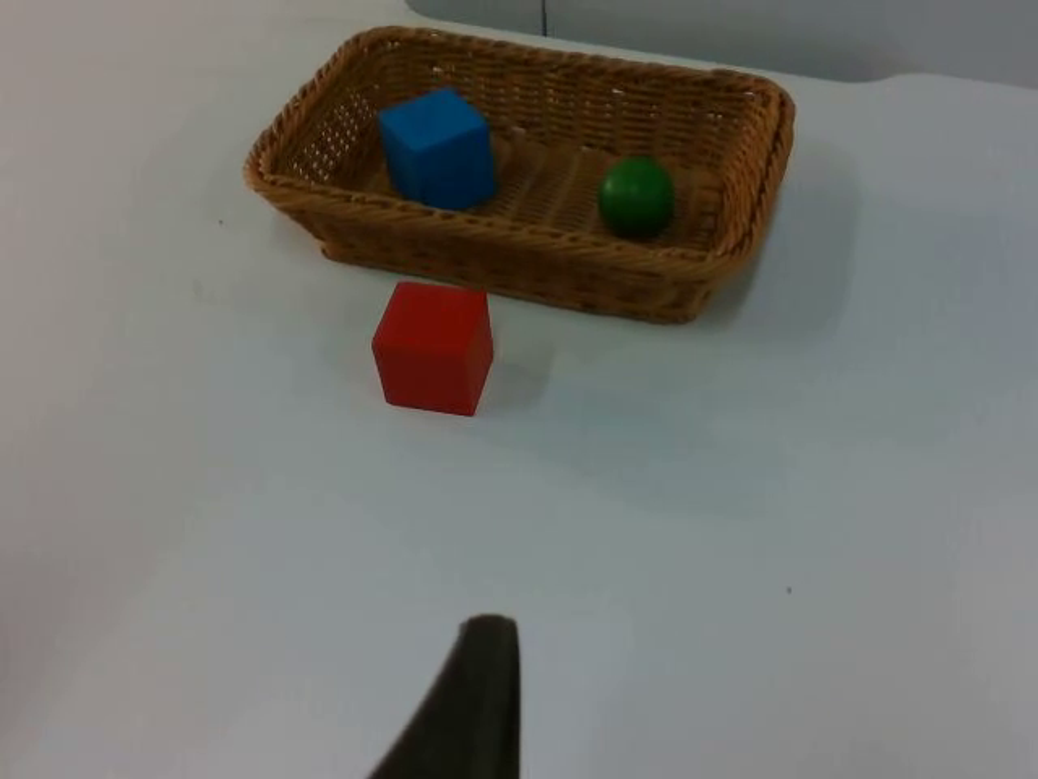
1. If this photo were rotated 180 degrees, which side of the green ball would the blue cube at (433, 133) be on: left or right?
right
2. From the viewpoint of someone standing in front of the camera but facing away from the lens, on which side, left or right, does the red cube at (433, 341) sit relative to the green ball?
left
